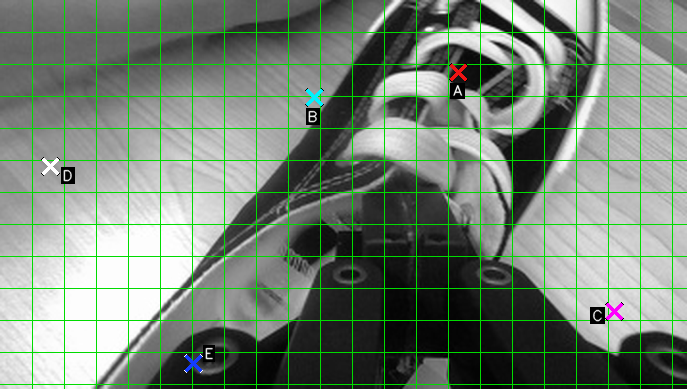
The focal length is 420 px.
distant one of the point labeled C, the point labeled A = The point labeled C
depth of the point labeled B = 7.3 inches
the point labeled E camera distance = 2.3 inches
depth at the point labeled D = 7.0 inches
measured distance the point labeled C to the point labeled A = 4.4 inches
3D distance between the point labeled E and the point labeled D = 6.3 inches
